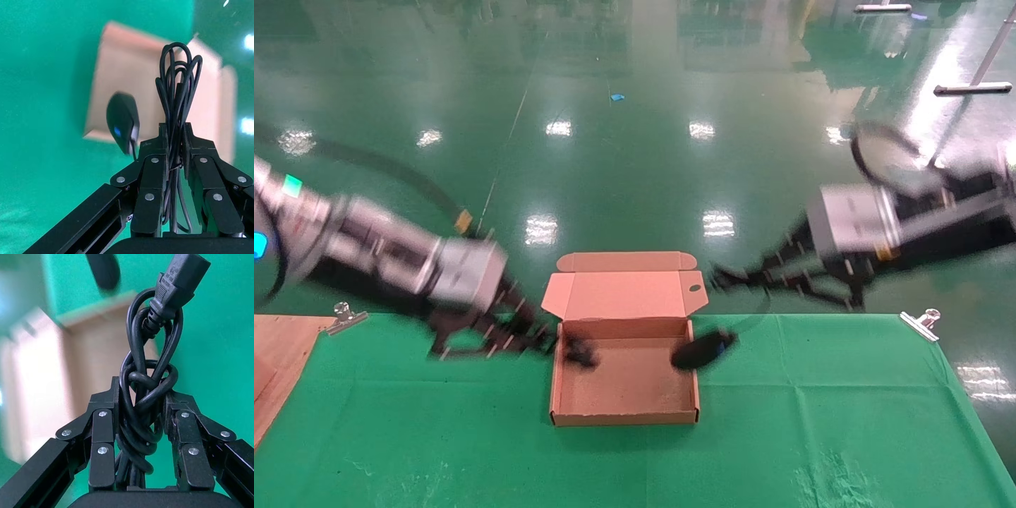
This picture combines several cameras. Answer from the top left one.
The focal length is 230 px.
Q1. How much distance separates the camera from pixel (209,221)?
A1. roughly 0.079 metres

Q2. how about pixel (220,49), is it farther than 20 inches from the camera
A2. yes

